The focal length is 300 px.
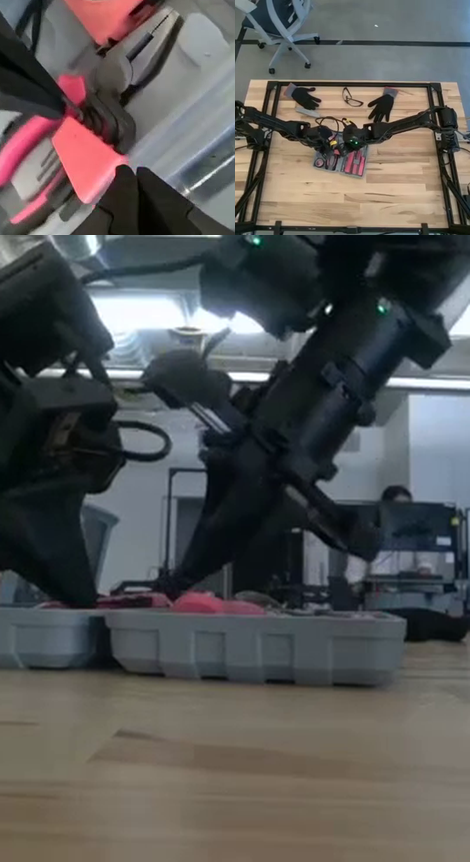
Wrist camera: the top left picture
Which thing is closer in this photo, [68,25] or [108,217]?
[108,217]

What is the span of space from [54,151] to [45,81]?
40 millimetres

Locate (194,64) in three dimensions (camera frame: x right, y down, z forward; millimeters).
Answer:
(37, -25, 143)

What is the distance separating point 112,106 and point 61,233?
7.8 centimetres

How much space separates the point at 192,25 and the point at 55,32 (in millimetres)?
86

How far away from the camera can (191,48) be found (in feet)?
0.473

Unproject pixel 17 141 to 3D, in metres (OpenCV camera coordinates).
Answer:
(-0.056, 0.014, 0.165)

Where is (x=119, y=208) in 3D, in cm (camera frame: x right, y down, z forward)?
(0.1, 2.3, 7.3)

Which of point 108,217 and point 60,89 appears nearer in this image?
point 108,217

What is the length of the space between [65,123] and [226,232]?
10.5 cm

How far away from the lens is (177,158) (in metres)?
0.133

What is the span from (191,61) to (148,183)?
0.076m

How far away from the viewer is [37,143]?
0.166 meters

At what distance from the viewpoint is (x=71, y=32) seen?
18.0 centimetres

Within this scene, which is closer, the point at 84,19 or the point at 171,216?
the point at 171,216

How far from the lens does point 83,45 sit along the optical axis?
0.577 feet

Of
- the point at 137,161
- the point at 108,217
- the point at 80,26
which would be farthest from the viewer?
the point at 80,26

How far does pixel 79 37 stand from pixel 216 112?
9.2 cm

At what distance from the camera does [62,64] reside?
18.3 centimetres

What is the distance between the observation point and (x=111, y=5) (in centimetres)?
14.8

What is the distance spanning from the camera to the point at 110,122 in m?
0.145

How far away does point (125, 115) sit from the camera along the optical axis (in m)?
0.150

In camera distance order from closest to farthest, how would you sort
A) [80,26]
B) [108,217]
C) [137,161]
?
[108,217], [137,161], [80,26]
